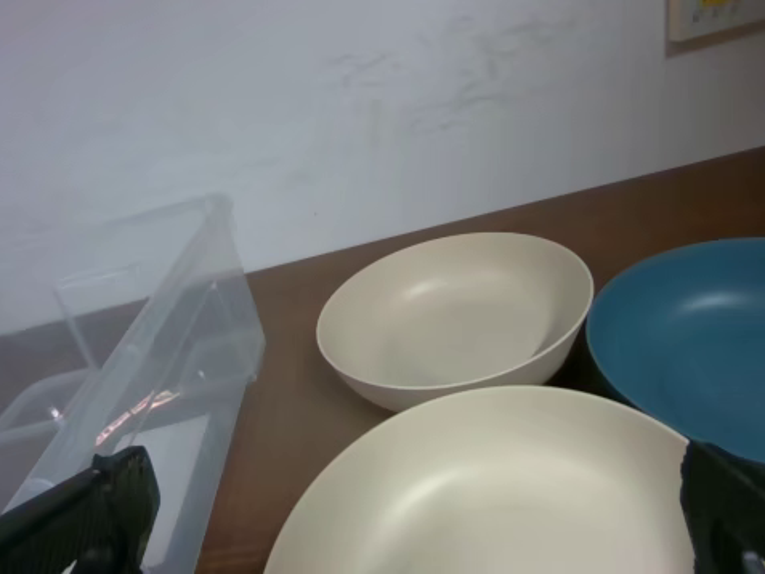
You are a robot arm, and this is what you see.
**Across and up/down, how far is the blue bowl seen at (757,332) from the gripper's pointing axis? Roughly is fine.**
Right by 23 centimeters; down by 10 centimeters

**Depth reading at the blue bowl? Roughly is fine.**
About 34 centimeters

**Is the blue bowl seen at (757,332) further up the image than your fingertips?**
Yes

